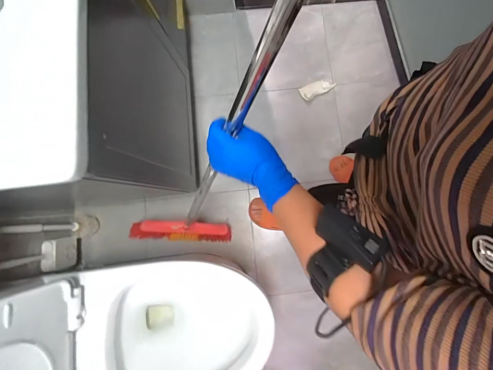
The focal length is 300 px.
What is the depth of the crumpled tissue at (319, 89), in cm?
126.9
